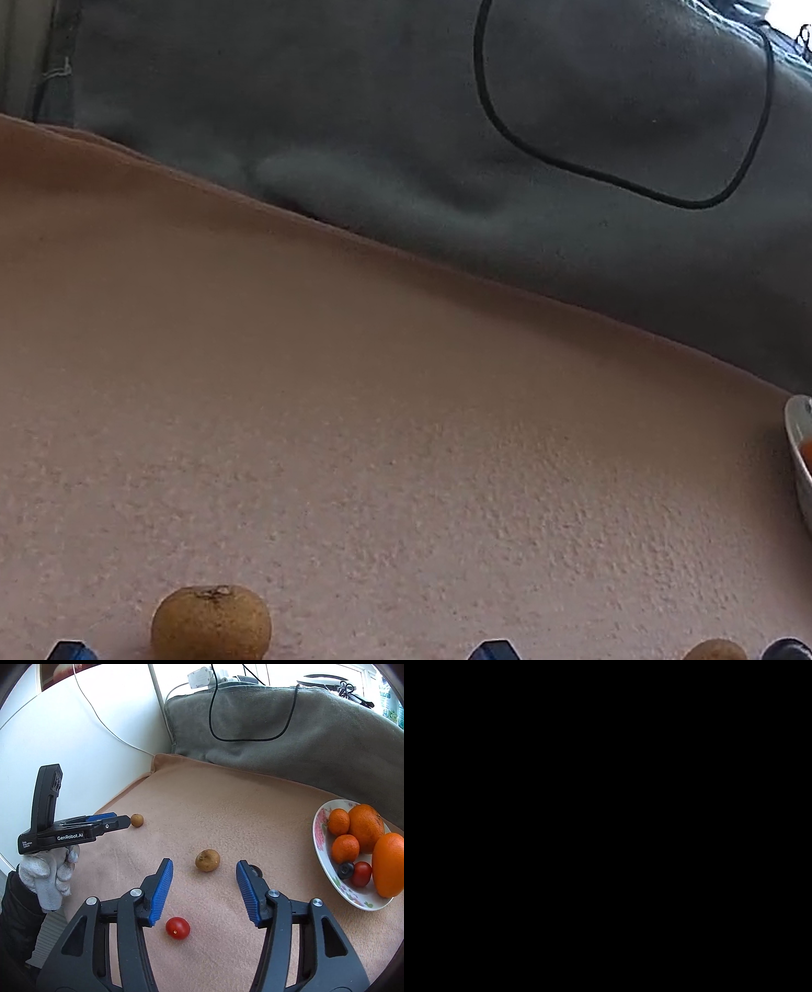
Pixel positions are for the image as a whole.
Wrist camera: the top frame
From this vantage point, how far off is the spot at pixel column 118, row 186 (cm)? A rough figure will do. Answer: The spot at pixel column 118, row 186 sits about 28cm away.
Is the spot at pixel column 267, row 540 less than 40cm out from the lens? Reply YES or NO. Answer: YES.
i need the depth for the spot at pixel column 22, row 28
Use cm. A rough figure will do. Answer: Roughly 27cm.
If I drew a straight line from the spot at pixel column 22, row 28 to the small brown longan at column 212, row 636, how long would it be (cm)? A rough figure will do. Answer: About 30cm, straight-line.
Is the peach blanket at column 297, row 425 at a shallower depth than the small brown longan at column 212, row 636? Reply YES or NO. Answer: NO.
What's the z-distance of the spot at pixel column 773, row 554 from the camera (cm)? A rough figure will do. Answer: The depth is 28cm.
